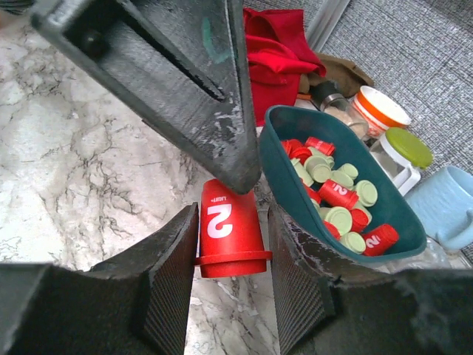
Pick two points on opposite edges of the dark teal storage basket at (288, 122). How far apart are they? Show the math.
Real span ≈ 23.8 cm
Edges: (273, 107), (385, 261)
Span in the image = sqrt((385 - 273)^2 + (261 - 107)^2) = 190 px
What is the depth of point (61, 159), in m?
0.30
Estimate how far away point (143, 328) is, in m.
0.07
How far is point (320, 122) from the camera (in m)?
0.46
